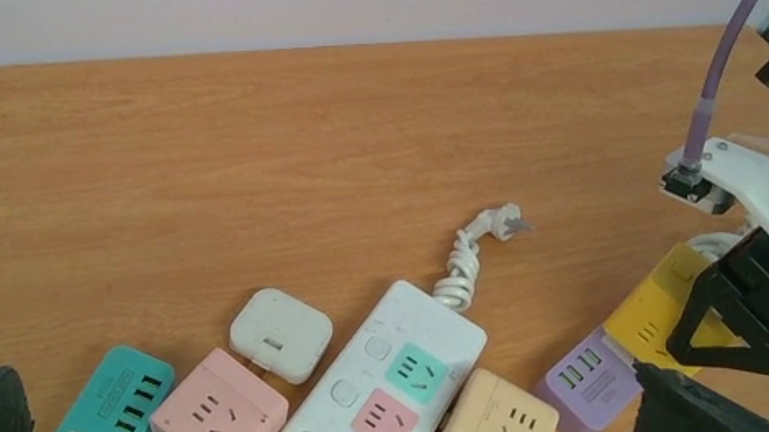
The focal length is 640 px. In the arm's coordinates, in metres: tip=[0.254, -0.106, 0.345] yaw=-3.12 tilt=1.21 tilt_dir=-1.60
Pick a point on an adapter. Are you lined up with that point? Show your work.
Adapter: at (221, 418)
Going straight down, the gripper lands: below the image
Offset right in the image ≈ -0.026 m
Offset up in the image ≈ 0.109 m
Image right, in the arm's axes = (cos(yaw), sin(yaw)) = (cos(-3.12), sin(-3.12)) = (-1.000, -0.022)
Image up, in the arm's axes = (-sin(yaw), cos(yaw)) = (0.022, -1.000)
Move = offset right × image right + offset up × image up = -0.026 × (-1.000, -0.022) + 0.109 × (0.022, -1.000) = (0.028, -0.108) m
New position = tip + move = (0.254, -0.106) + (0.028, -0.108) = (0.282, -0.214) m
Distance to move = √(0.028² + (-0.108)²) = 0.112 m
Lined up (within 0.02 m)? 0.112 ≥ 0.02, so no
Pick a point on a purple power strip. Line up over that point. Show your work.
Purple power strip: at (593, 385)
Going straight down, the gripper lands: below the image
Offset right in the image ≈ 0.224 m
Offset up in the image ≈ 0.156 m
Image right, in the arm's axes = (cos(yaw), sin(yaw)) = (cos(-3.12), sin(-3.12)) = (-1.000, -0.022)
Image up, in the arm's axes = (-sin(yaw), cos(yaw)) = (0.022, -1.000)
Move = offset right × image right + offset up × image up = 0.224 × (-1.000, -0.022) + 0.156 × (0.022, -1.000) = (-0.221, -0.161) m
New position = tip + move = (0.254, -0.106) + (-0.221, -0.161) = (0.033, -0.267) m
Distance to move = √((-0.221)² + (-0.161)²) = 0.273 m
Lined up before moving (within 0.02 m)? 0.273 ≥ 0.02, so no
